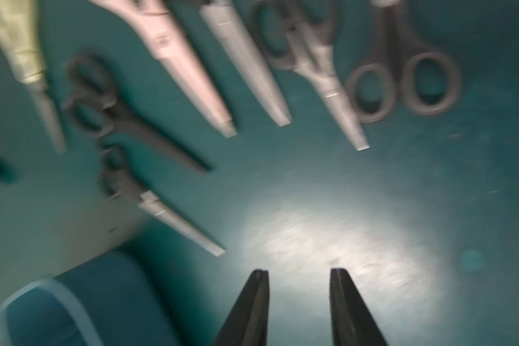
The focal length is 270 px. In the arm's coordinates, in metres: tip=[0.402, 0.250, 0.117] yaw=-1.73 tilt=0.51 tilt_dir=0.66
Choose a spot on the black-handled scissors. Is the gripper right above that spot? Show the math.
Black-handled scissors: at (95, 95)
Going straight down, the gripper lands at: (289, 290)
Gap right in the picture ≈ -0.238 m
Gap up in the picture ≈ 0.066 m
Picture right, in the arm's axes = (cos(yaw), sin(yaw)) = (cos(-1.73), sin(-1.73)) = (-0.159, -0.987)
Picture up, in the arm's axes = (-sin(yaw), cos(yaw)) = (0.987, -0.159)
Move = gap right × picture right + gap up × picture up = -0.238 × (-0.159, -0.987) + 0.066 × (0.987, -0.159) = (0.103, 0.224) m
Goal = tip + move = (0.402, 0.250) + (0.103, 0.224) = (0.505, 0.474) m
Length of the move = √(0.103² + 0.224²) = 0.247 m
Lined up (within 0.02 m)? 0.247 ≥ 0.02, so no
